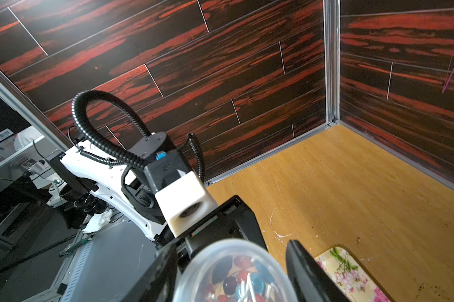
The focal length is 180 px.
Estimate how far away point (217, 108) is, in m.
0.70
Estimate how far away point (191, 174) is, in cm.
13.3
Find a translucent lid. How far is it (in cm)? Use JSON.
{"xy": [207, 280], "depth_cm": 9.1}
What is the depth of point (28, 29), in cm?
47.5
